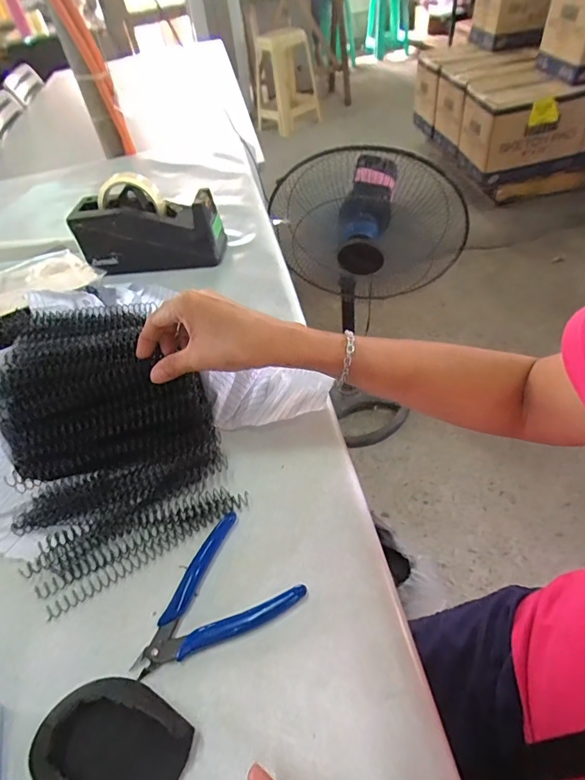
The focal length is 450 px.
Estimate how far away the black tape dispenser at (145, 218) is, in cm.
65.6
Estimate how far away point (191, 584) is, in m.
0.337
